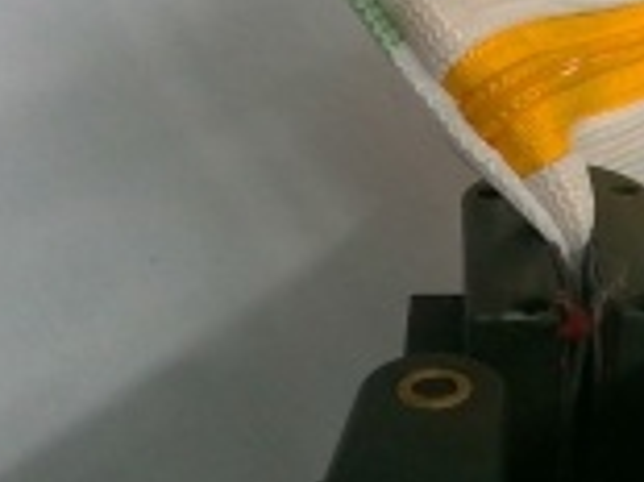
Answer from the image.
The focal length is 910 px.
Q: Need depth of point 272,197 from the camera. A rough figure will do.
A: around 0.13 m
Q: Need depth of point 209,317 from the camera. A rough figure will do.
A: around 0.12 m
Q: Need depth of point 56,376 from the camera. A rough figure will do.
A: around 0.11 m
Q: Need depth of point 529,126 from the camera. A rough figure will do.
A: around 0.11 m
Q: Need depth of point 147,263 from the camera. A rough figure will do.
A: around 0.12 m
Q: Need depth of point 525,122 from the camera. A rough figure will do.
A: around 0.11 m
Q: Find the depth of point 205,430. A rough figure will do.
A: around 0.12 m
